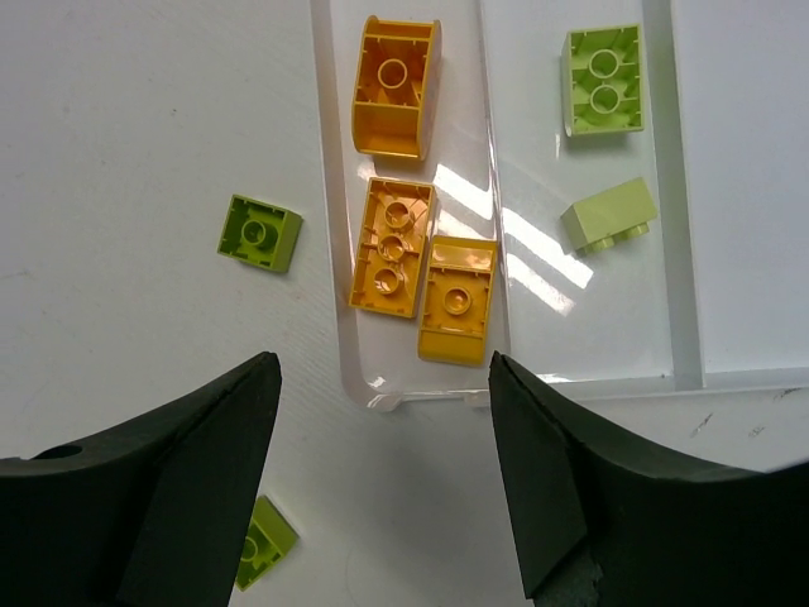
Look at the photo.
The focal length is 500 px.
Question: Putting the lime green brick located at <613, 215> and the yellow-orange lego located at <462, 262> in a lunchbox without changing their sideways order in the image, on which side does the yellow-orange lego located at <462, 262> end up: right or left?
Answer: left

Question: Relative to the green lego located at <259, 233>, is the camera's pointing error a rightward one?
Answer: yes

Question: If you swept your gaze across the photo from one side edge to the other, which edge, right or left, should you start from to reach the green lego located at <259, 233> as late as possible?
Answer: right

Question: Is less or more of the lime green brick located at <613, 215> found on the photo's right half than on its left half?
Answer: more

